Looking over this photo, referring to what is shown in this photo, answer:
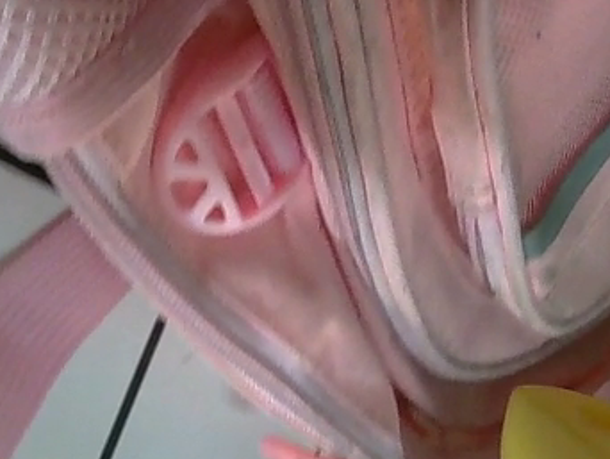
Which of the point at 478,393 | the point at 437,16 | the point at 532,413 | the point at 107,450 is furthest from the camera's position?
the point at 478,393

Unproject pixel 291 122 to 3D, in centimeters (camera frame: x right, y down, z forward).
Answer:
(-0.3, -2.2, 14.5)

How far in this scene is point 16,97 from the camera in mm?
99

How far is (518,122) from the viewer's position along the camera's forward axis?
16.2 cm

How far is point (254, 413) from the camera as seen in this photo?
214mm

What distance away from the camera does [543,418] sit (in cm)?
9.0

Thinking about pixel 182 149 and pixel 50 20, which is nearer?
pixel 50 20

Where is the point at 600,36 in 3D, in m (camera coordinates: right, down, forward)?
(0.074, -0.049, 0.181)

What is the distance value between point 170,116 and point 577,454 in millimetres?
83

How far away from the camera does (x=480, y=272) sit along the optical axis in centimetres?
18.3

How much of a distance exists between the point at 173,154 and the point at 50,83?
0.03 m

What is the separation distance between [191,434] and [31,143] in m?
0.11

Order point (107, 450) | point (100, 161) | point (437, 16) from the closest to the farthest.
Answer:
point (100, 161) → point (437, 16) → point (107, 450)

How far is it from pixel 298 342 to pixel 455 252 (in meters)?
0.05

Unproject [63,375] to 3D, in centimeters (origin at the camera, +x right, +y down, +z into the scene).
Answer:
(-5.3, 3.2, 15.2)

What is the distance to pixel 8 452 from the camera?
0.471 ft

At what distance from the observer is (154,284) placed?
0.441 ft

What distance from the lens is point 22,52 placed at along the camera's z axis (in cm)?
9.5

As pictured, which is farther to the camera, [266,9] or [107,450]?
[107,450]

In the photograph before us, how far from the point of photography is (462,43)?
14.0 centimetres

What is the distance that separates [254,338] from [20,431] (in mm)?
52

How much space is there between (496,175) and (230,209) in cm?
5.9

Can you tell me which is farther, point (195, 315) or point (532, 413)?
point (195, 315)
